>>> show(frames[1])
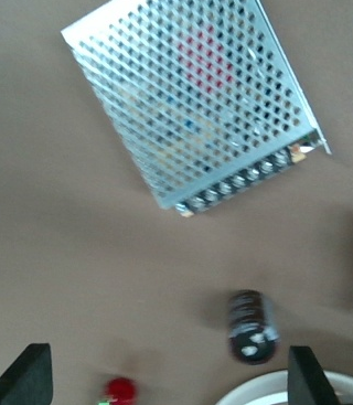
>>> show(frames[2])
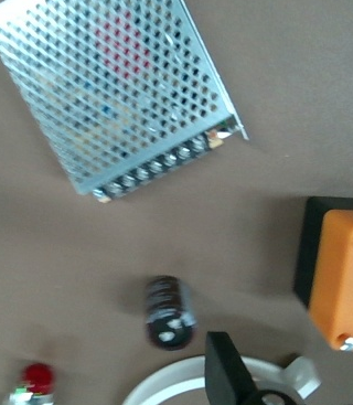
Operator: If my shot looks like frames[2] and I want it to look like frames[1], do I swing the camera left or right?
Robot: Left
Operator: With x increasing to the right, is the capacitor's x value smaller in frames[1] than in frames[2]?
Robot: No
